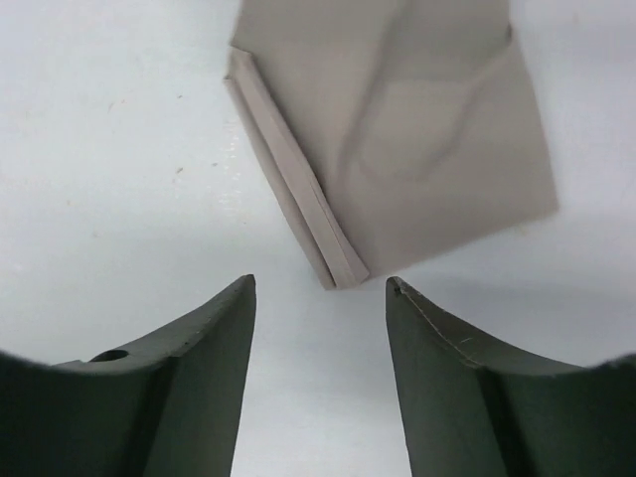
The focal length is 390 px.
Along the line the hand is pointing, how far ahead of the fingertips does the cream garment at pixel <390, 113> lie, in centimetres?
9.9 cm forward.

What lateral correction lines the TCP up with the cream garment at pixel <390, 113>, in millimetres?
37 mm right, more or less.

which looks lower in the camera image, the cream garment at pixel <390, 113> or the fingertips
The fingertips are lower in the camera image.

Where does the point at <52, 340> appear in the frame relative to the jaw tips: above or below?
In the frame, the point at <52, 340> is below the jaw tips.

